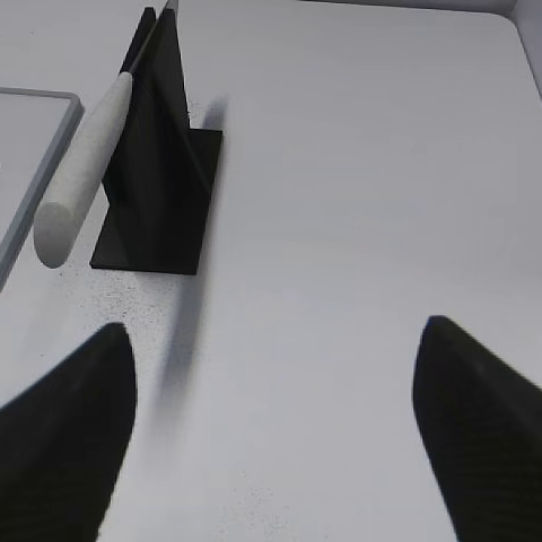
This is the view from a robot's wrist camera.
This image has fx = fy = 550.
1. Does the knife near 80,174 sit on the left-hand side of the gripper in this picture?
yes
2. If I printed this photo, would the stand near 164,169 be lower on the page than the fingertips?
no
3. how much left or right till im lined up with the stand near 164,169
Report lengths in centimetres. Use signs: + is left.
7.8
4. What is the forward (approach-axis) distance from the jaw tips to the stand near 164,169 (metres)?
0.290
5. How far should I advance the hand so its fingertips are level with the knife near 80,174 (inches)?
6.2
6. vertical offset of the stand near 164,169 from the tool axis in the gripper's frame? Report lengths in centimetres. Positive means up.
-3.9
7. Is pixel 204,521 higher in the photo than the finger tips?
no
